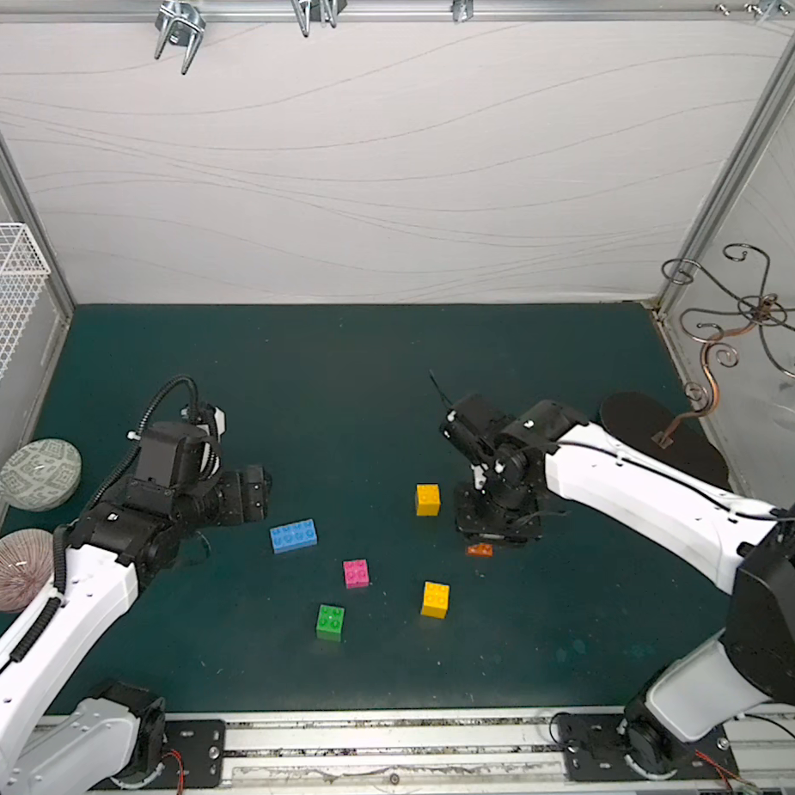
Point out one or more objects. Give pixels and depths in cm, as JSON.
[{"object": "blue long lego brick", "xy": [287, 538], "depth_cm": 91.6}, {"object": "yellow lego brick", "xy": [436, 597], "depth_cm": 83.5}, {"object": "metal scroll cup stand", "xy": [725, 326], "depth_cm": 81.6}, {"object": "green lego brick", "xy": [331, 619], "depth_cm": 81.8}, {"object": "pink lego brick", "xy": [357, 571], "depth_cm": 88.0}, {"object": "grey green round plate", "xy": [37, 475], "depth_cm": 97.7}]
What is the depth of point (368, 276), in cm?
120.7
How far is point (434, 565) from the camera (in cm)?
90.9
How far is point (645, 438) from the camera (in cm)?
102.2
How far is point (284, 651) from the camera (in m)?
0.84
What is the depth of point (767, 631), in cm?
44.3
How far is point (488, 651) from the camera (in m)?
0.83
